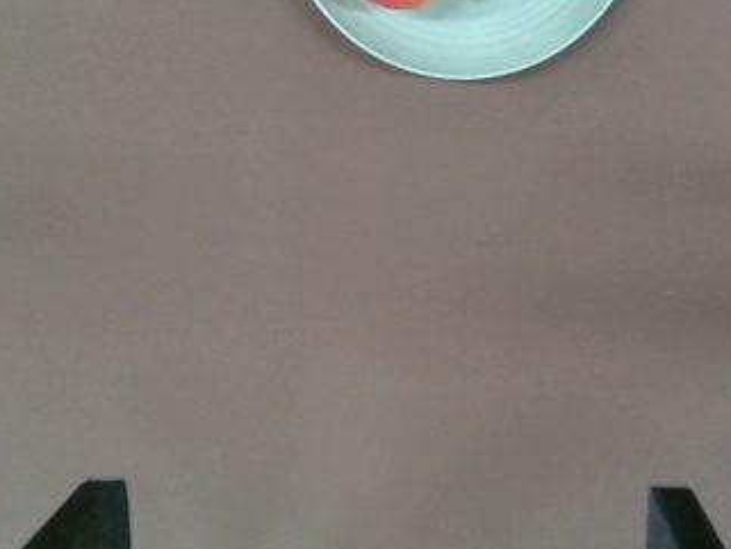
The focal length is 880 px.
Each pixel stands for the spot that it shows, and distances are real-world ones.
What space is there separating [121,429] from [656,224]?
42.3 centimetres

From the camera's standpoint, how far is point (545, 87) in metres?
0.573

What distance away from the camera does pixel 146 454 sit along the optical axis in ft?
2.306

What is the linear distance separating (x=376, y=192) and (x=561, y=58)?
15.5cm

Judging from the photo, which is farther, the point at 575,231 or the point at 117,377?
the point at 117,377

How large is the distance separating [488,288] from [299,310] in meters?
0.137

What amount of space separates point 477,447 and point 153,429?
0.799 feet

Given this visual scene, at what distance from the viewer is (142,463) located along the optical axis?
27.79 inches

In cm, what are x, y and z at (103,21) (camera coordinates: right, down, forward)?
(-17.0, -16.6, 57.9)

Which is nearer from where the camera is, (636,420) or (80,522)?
(80,522)

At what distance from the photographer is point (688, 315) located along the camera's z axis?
2.052 ft

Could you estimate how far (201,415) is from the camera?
0.686m

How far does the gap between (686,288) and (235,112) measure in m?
0.339

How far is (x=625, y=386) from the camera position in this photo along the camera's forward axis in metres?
0.650

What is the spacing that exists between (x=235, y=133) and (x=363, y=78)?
0.310 feet

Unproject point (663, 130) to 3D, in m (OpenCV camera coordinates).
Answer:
(0.203, -0.097, 0.576)

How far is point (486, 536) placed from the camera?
71.0 centimetres

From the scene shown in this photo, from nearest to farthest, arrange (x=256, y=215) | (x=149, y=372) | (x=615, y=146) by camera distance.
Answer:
(x=615, y=146) < (x=256, y=215) < (x=149, y=372)

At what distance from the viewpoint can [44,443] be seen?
2.311ft

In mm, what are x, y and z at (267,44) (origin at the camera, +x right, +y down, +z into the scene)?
(-64, -152, 577)

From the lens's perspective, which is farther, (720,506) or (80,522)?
(720,506)

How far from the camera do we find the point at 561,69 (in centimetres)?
56.7

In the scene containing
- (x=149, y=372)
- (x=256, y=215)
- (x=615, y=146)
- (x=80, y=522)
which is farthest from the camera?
(x=149, y=372)
